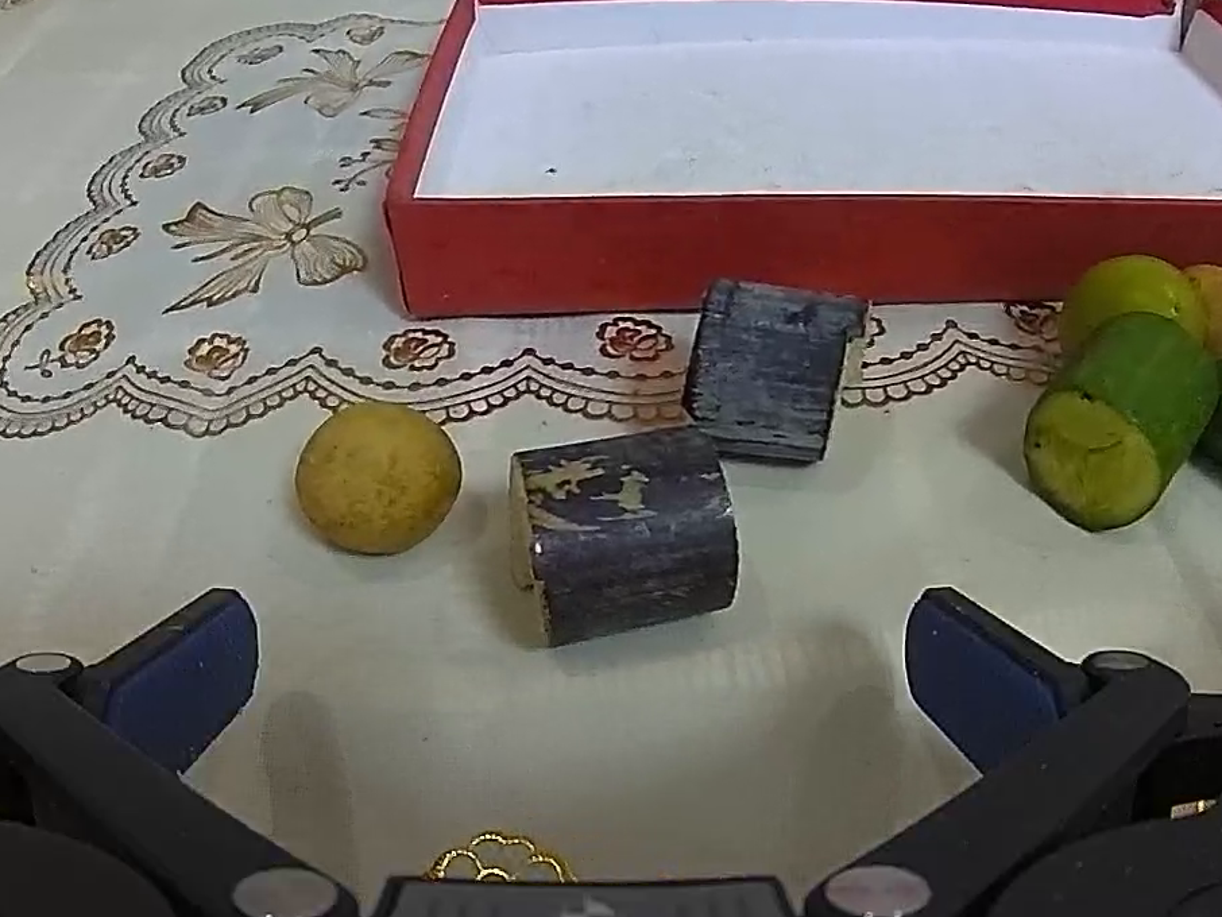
**Question:** Which way, left or right, should you tell someone standing in front of the camera and facing it to turn so the round yellow fruit at <376, 476> is straight ahead?
**Answer:** right

**Question:** On which side should I place a label so it stays clear of the red tray at <903, 250>, left or right?
**Answer:** left

